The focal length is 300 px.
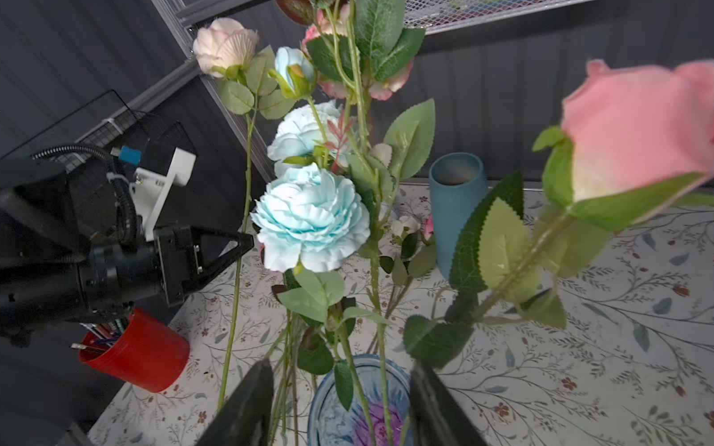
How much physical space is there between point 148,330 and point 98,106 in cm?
43.4

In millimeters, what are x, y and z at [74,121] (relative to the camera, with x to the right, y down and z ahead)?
(-549, -185, 543)

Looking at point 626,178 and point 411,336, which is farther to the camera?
point 411,336

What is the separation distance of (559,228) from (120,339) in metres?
0.64

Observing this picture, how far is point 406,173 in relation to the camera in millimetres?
219

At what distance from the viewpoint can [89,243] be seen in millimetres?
255

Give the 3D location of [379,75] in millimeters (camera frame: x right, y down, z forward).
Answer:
(15, -98, 208)

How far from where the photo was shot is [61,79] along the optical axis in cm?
51.9

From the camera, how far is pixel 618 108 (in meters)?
0.10

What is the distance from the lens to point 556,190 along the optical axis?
12.6 centimetres

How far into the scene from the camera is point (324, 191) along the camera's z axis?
0.599ft

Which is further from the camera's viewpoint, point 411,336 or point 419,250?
point 419,250

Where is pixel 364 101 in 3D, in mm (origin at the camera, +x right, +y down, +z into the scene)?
(4, -79, 202)

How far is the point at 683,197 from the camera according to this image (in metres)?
0.12

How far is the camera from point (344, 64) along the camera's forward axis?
0.661ft

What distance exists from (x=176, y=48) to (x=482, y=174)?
759 mm

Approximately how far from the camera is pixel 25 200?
0.19 meters

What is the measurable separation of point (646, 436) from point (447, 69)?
0.55 metres

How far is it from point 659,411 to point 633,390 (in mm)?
24

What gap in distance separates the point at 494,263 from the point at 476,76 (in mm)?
486

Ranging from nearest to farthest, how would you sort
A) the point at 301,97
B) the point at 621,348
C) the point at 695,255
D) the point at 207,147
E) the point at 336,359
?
the point at 301,97, the point at 336,359, the point at 621,348, the point at 695,255, the point at 207,147

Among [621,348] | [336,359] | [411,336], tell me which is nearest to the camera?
[411,336]
